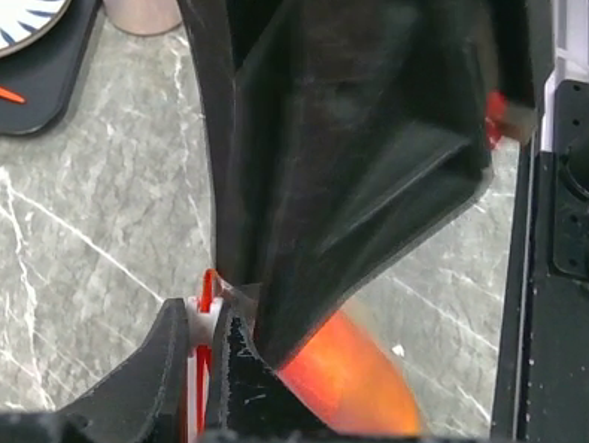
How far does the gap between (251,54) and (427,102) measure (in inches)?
1.71

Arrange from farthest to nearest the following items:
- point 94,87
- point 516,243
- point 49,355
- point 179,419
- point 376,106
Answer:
point 94,87 → point 516,243 → point 49,355 → point 376,106 → point 179,419

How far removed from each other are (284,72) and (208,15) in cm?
2.1

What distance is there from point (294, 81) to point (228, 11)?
0.02 meters

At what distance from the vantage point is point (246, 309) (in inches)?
5.93

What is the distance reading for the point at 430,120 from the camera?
147 mm

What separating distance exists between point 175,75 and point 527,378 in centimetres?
39.3

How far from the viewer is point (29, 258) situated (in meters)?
0.45

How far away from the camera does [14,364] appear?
1.330 feet

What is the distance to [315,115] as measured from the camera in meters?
0.12

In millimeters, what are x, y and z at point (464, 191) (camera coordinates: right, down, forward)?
(46, -8, 164)

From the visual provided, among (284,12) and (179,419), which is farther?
(284,12)

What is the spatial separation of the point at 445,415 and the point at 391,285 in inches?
4.05

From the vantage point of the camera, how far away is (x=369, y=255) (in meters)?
0.16

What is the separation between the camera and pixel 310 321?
16.3cm

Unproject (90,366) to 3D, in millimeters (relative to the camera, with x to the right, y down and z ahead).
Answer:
(-149, 106, 411)

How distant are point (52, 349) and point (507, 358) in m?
0.34

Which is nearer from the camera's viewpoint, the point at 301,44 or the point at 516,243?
the point at 301,44

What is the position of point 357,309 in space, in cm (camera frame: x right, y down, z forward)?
(4.7, 6.7, 45.1)

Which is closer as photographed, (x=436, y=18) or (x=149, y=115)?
(x=436, y=18)

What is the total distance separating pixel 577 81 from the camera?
22.36 inches

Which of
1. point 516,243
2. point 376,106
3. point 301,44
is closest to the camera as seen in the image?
point 301,44

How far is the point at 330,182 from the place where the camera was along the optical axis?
14.1 centimetres
